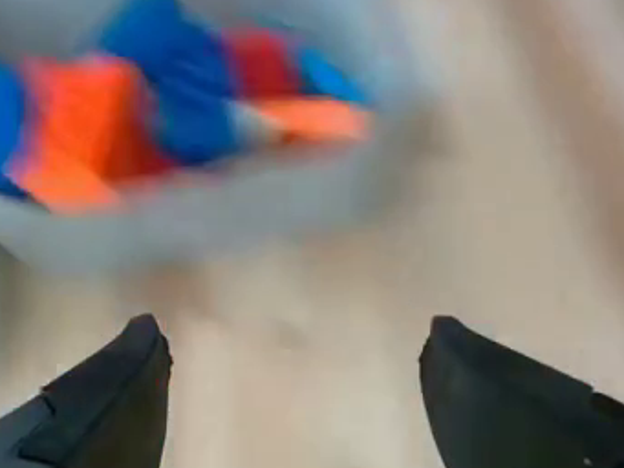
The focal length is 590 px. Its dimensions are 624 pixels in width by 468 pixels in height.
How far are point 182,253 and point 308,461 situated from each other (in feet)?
0.34

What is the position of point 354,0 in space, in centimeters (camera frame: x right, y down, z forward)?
(1.8, -10.8, 28.1)

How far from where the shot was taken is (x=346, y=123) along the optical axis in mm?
268

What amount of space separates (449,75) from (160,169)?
19.1cm

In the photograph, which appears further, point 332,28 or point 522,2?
point 522,2

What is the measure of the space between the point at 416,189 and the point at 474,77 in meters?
0.09

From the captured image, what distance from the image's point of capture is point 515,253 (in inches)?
11.08

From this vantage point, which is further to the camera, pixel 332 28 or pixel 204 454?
pixel 332 28

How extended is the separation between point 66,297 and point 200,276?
6.3cm

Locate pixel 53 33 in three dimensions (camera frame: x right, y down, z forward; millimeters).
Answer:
(-135, -105, 297)

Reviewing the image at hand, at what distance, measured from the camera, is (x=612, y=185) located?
30.5 cm

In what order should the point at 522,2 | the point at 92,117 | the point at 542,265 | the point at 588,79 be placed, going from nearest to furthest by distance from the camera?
the point at 92,117 < the point at 542,265 < the point at 588,79 < the point at 522,2

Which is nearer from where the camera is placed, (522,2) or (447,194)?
(447,194)

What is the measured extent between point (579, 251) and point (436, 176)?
0.07 m

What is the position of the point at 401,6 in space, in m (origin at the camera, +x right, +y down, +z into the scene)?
(0.056, -0.147, 0.394)

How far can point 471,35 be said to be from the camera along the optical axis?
0.38m

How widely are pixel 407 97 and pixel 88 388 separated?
0.602 ft

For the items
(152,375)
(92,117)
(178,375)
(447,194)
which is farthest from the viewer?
(447,194)

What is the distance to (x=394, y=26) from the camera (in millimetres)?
250

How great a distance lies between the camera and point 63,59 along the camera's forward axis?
309mm

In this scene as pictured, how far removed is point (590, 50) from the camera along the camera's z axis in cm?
36.6

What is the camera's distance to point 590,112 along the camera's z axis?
335 mm

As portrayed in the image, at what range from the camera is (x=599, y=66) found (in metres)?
0.36
